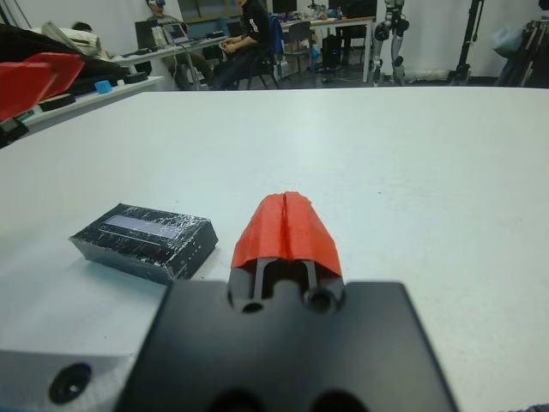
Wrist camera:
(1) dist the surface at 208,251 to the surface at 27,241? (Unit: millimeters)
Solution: ~220mm
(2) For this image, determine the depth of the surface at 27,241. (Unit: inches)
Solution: ~10.6in
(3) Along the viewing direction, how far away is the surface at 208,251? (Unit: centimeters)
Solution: ~21.3cm
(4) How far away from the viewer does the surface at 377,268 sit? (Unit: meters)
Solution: ~0.187m
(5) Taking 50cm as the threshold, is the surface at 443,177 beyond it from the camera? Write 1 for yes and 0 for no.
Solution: 0
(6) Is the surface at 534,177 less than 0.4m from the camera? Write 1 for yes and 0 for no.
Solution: 1
